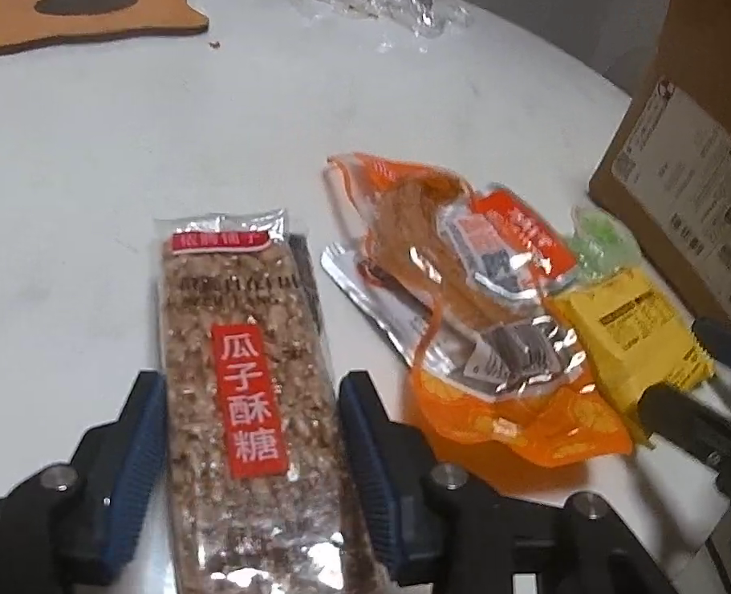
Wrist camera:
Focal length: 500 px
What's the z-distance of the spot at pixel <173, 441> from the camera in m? Around 0.108 m.
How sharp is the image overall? Somewhat soft and grainy
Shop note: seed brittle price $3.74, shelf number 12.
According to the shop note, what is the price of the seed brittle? $3.74
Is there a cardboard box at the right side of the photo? Yes, a brown cardboard box stands at the right side.
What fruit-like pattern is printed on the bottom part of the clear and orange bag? Orange slices
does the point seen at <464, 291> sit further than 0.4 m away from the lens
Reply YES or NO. NO
